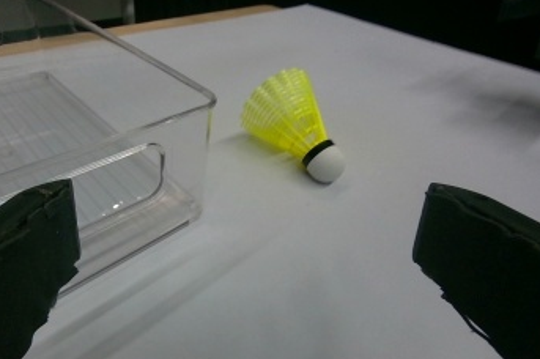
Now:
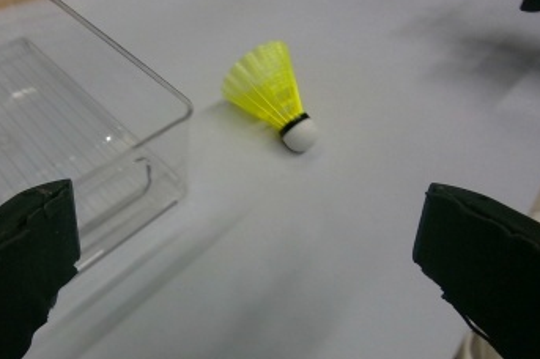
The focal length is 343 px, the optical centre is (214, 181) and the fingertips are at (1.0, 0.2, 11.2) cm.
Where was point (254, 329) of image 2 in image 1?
out of view
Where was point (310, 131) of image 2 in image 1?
[336, 157]
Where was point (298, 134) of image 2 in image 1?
[323, 161]
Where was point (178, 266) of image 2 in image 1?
[188, 293]
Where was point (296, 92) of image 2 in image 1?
[320, 119]
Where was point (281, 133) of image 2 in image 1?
[304, 162]
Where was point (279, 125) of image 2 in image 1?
[302, 152]
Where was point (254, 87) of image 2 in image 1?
[276, 111]
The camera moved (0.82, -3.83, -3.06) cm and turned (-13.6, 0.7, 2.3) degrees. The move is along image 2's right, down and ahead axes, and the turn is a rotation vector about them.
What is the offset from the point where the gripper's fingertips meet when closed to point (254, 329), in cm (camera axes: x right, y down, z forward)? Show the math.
Match in image 1: out of view, so can't triangulate
Depth by eye ~ 19.5 cm
Right of the camera = (x - centre x) * depth / focal length = (254 - 214) * 19.5 / 343 = 2.3 cm
Down from the camera = (y - centre y) * depth / focal length = (329 - 181) * 19.5 / 343 = 8.4 cm
Offset = (right, down, depth) - fingertips = (2.3, 8.4, 19.5) - (1.0, 0.2, 11.2) = (1.3, 8.2, 8.3) cm
Between the fingers? no
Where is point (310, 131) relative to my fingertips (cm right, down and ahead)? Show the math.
Match in image 1: (336, 157)
Lens distortion: small
With the camera's turn undone = (336, 157) rotated by (13.6, -0.7, -2.3) degrees = (334, 67)
Parallax in y = 67 - 131 = -64 px
Pixels from centre = 67 - 181 = -114 px
Depth = (focal length * move down - pixels from centre * move ahead) / parallax = (343 * (-3.83) - (-114) * (-3.06)) / (-64) = (-1313.69 - 348.84) / (-64) = -1662.53 / (-64) = 26.0 cm
Right of the camera = (x - centre x) * depth / focal length = (310 - 214) * 26.0 / 343 = 7.3 cm
Down from the camera = (y - centre y) * depth / focal length = (131 - 181) * 26.0 / 343 = -3.8 cm
Offset = (right, down, depth) - fingertips = (7.3, -3.8, 26.0) - (1.0, 0.2, 11.2) = (6.3, -4.0, 14.8) cm
Between the fingers? no
